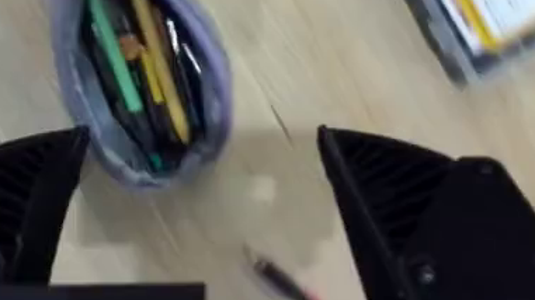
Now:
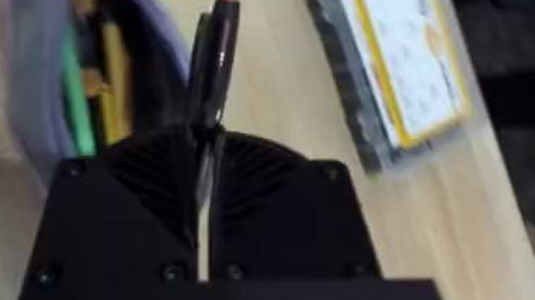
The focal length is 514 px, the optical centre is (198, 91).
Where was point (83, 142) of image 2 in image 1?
[131, 103]
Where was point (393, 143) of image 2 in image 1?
[475, 49]
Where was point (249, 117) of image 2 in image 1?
[306, 47]
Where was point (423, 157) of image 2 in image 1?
[525, 57]
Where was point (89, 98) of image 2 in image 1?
[129, 62]
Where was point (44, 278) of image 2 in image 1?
on the gripper
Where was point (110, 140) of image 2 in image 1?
[157, 96]
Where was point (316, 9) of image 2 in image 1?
out of view
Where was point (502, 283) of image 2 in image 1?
out of view
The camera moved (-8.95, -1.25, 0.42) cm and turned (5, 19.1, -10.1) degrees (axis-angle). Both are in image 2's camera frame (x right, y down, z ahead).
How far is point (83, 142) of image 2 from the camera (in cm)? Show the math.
In image 1: (131, 103)
Lens distortion: small
Without the rotation = (131, 103) rotated by (-5, -19.1, 10.1) degrees = (-64, 122)
Disparity in x = -64 − 83 = -147 px
Pixels from centre = -64 − 198 = -262 px
Depth = (focal length × move right − pixels from centre × move ahead) ÷ disparity = (514 × (-8.95) − (-262) × 0.42) ÷ (-147) = (-4600.3 − (-110.04)) ÷ (-147) = -4490.26 ÷ (-147) = 30.5 cm
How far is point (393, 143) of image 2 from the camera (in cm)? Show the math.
In image 1: (475, 49)
Lens distortion: small
Without the rotation = (475, 49) rotated by (-5, -19.1, 10.1) degrees = (281, 126)
Disparity in x = 281 − 393 = -112 px
Pixels from centre = 281 − 198 = 83 px
Depth = (focal length × move right − pixels from centre × move ahead) ÷ disparity = (514 × (-8.95) − 83 × 0.42) ÷ (-112) = (-4600.3 − 34.86) ÷ (-112) = -4635.16 ÷ (-112) = 41.4 cm
